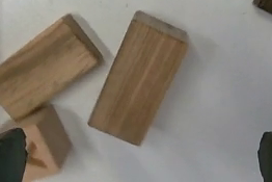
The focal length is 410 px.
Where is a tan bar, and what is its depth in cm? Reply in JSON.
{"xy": [138, 78], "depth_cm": 19.7}
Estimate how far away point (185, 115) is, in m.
0.23
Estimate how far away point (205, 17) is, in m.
0.21
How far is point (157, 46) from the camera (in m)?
0.19
